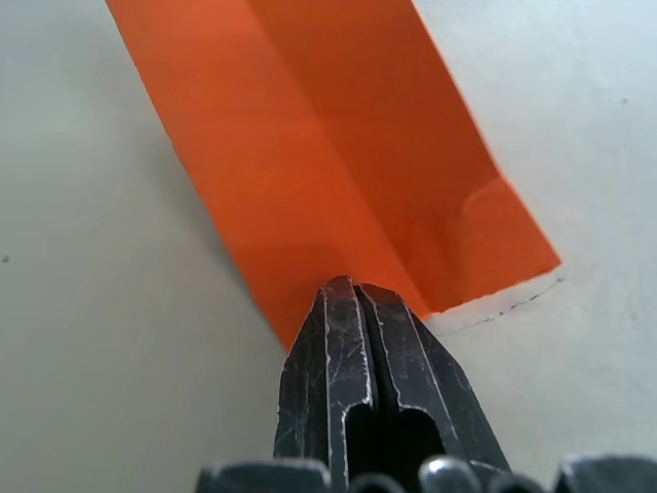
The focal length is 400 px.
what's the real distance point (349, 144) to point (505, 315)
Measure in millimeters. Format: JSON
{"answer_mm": 66}
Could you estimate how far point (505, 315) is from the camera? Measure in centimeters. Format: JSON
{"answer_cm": 10.6}
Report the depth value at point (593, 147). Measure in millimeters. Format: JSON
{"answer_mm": 143}
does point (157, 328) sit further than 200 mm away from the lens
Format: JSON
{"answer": false}
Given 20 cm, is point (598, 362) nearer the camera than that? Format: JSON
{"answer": true}
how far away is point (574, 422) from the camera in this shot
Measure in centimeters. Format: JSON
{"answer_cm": 9.7}
